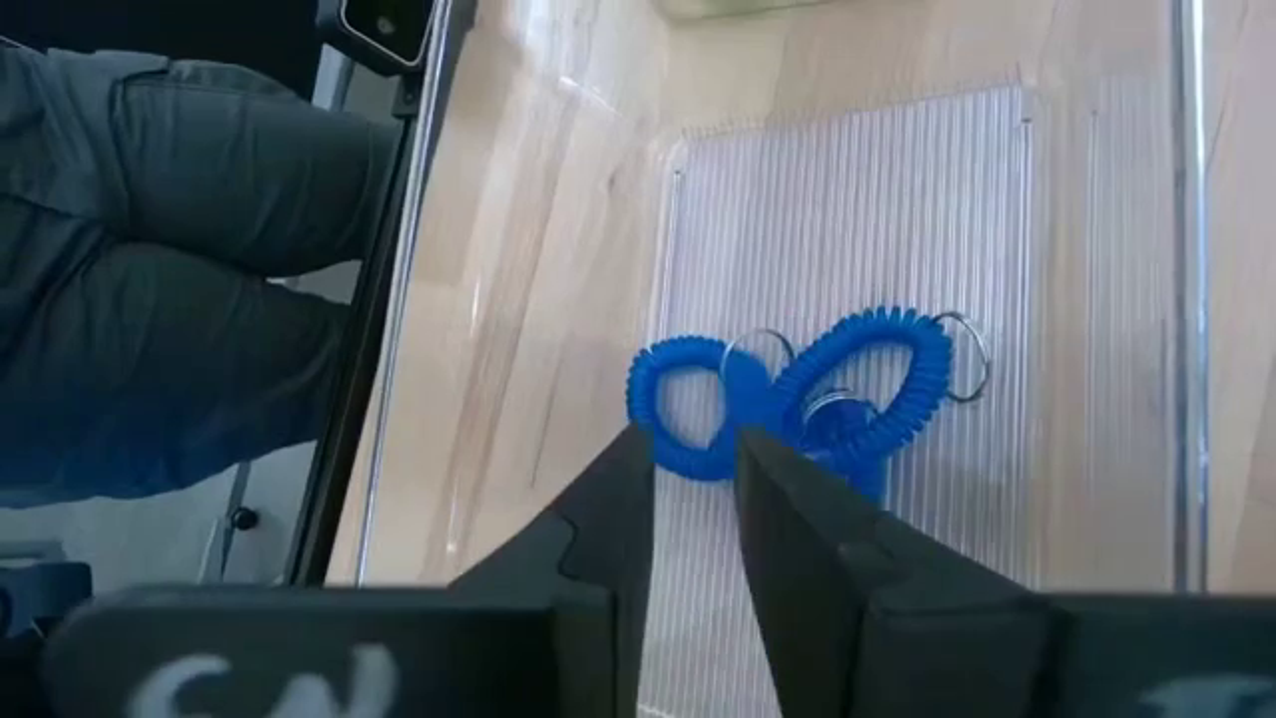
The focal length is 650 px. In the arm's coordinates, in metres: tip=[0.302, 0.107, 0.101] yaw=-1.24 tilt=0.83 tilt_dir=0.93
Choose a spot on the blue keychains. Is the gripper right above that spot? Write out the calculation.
Blue keychains: at (798, 389)
Where the gripper would land: (848, 506)
Error right in the image ≈ -0.009 m
Error up in the image ≈ 0.034 m
Image right, in the arm's axes = (cos(yaw), sin(yaw)) = (cos(-1.24), sin(-1.24)) = (0.325, -0.946)
Image up, in the arm's axes = (-sin(yaw), cos(yaw)) = (0.946, 0.325)
Move = error right · image right + error up · image up = -0.009 · (0.325, -0.946) + 0.034 · (0.946, 0.325) = (0.029, 0.020) m
Goal = tip + move = (0.302, 0.107) + (0.029, 0.020) = (0.331, 0.127) m
Length of the move = √(0.029² + 0.020²) = 0.035 m
Lined up (within 0.02 m)? 0.035 ≥ 0.02, so no
